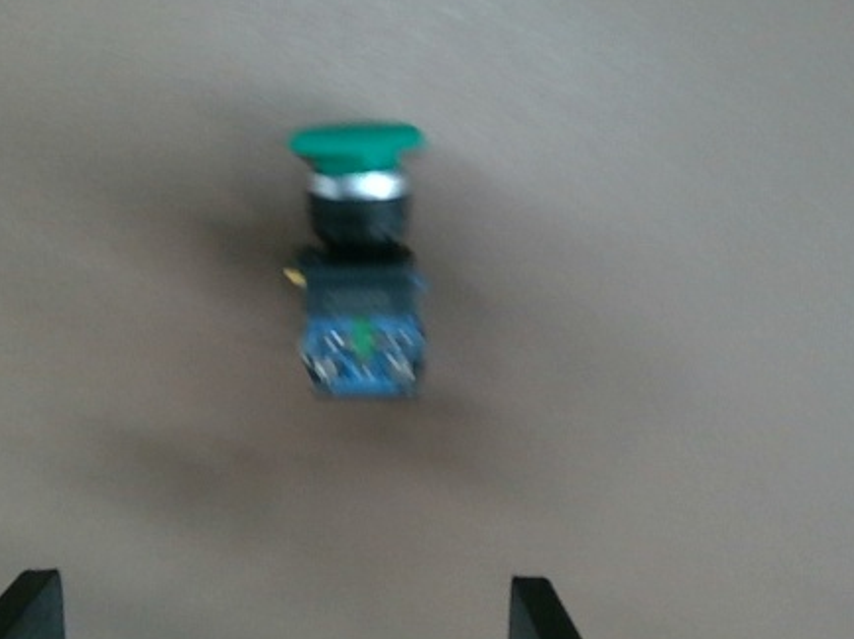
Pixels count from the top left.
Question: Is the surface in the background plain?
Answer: Yes, it's plain.

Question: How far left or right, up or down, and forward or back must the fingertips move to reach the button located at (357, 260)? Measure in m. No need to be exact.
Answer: right: 0.02, up: 0.07 and forward: 0.07

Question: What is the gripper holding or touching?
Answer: The gripper isn't holding or touching anything.

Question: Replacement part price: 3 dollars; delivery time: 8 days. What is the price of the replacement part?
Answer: The replacement part costs 3 dollars.

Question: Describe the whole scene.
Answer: A push-button switch with a green mushroom-shaped top, a silver ring, and a black and blue body is on a plain greyish-brown surface. Soft shadows fall around it, and the picture is a little blurry. Two dark gripper fingers show at the bottom edge.

